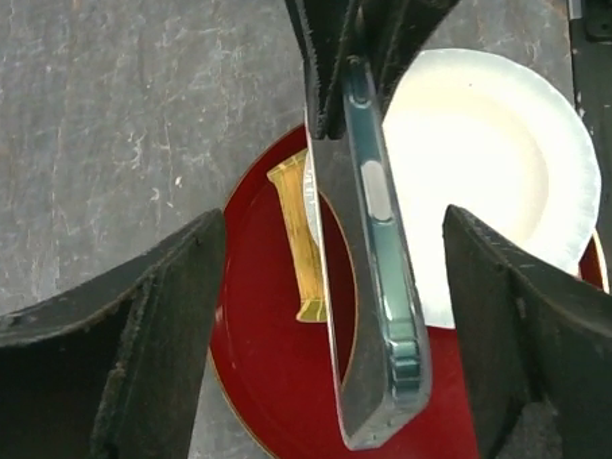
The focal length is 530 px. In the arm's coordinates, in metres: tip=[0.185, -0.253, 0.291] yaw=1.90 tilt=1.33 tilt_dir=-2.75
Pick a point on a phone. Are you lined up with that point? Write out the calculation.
Phone: at (384, 386)
Spot straight below the gripper: (341, 230)
Offset right in the picture ≈ 0.014 m
Offset up in the picture ≈ -0.043 m
Picture right, in the arm's axes = (cos(yaw), sin(yaw)) = (cos(1.90), sin(1.90)) = (-0.323, 0.946)
Picture up, in the arm's axes = (-sin(yaw), cos(yaw)) = (-0.946, -0.323)
Move = offset right × picture right + offset up × picture up = 0.014 × (-0.323, 0.946) + (-0.043) × (-0.946, -0.323) = (0.036, 0.027) m
Goal = tip + move = (0.185, -0.253) + (0.036, 0.027) = (0.221, -0.226) m
Distance to move = √(0.036² + 0.027²) = 0.045 m
Lined up (within 0.02 m)? 0.045 ≥ 0.02, so no
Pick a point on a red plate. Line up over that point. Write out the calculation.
Red plate: at (271, 359)
Spot straight below the gripper: (341, 230)
Offset right in the picture ≈ -0.116 m
Offset up in the picture ≈ -0.015 m
Picture right, in the arm's axes = (cos(yaw), sin(yaw)) = (cos(1.90), sin(1.90)) = (-0.323, 0.946)
Picture up, in the arm's axes = (-sin(yaw), cos(yaw)) = (-0.946, -0.323)
Move = offset right × picture right + offset up × picture up = -0.116 × (-0.323, 0.946) + (-0.015) × (-0.946, -0.323) = (0.052, -0.105) m
Goal = tip + move = (0.185, -0.253) + (0.052, -0.105) = (0.237, -0.358) m
Distance to move = √(0.052² + (-0.105)²) = 0.117 m
Lined up before moving (within 0.02 m)? 0.117 ≥ 0.02, so no
